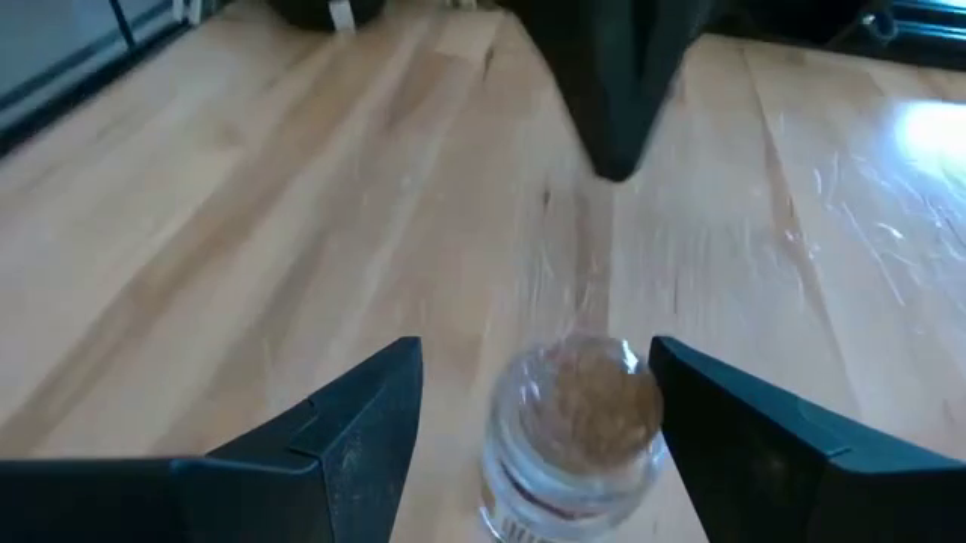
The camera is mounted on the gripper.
range to the spice jar seen at x=575, y=450 from gripper tips (m)	0.02
